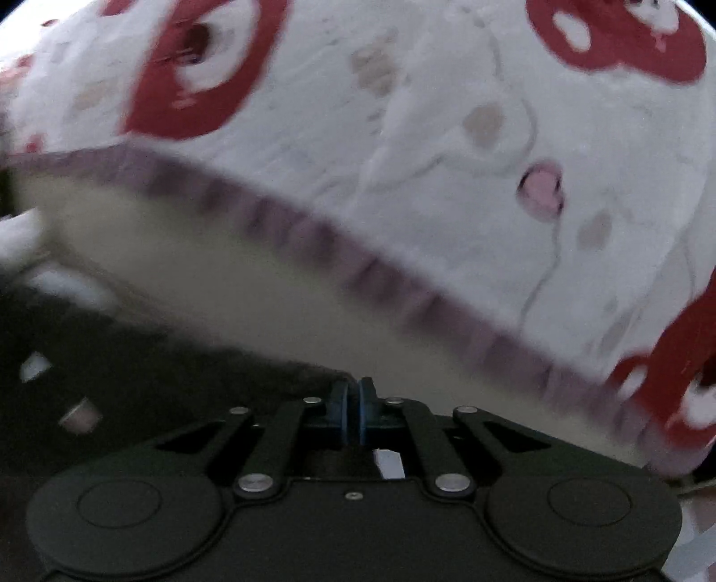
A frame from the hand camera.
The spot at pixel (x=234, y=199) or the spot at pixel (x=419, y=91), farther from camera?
the spot at pixel (x=234, y=199)
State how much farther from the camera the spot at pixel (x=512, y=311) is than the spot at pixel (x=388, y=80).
around 1.5 inches
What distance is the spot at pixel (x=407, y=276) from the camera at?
around 10.8 inches
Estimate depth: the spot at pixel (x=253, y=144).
around 10.5 inches
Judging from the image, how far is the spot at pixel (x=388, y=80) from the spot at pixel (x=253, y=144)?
around 5.2 inches
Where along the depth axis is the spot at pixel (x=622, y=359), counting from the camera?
around 9.3 inches
